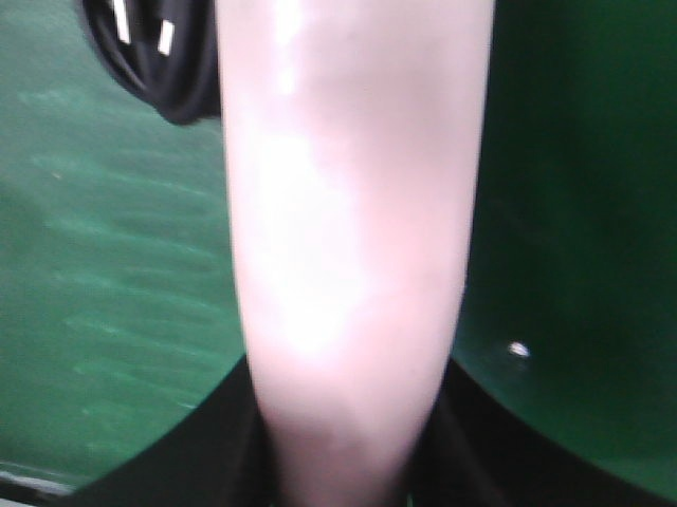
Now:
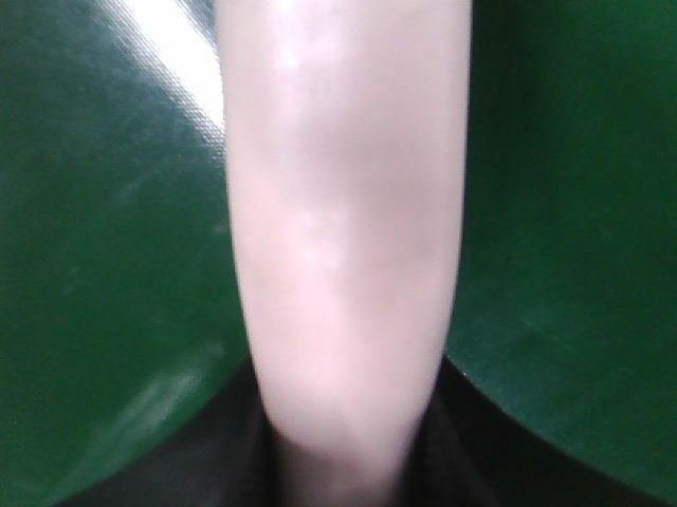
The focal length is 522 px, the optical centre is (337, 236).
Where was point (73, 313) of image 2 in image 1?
[598, 238]
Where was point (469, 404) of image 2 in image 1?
on the gripper
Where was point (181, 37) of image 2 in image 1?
out of view
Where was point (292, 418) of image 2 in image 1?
moved
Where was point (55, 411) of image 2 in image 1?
[544, 336]
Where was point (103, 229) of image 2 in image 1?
[665, 147]
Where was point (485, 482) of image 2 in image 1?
on the gripper
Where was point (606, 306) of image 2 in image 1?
out of view
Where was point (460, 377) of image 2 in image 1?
on the gripper
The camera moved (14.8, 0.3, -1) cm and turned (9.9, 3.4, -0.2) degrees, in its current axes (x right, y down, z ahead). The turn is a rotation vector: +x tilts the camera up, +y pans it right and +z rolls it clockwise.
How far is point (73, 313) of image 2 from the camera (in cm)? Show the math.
Same point in image 1: (598, 238)
Lens distortion: small
With the camera's turn undone = (598, 238) rotated by (-9.9, -3.4, 0.2) degrees = (564, 329)
Shift in x = 564 - 73 = 491 px
Pixels from centre = 564 - 337 = 227 px
Depth = (focal length * move right - pixels from centre * move ahead) / shift = (522 * 14.8 - 227 * (-1)) / 491 = (7725.6 - (-227)) / 491 = 7952.6 / 491 = 16.2 cm
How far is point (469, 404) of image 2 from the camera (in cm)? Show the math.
Same point in image 1: it moves with the camera, so can't triangulate
Estimated depth: about 8.3 cm
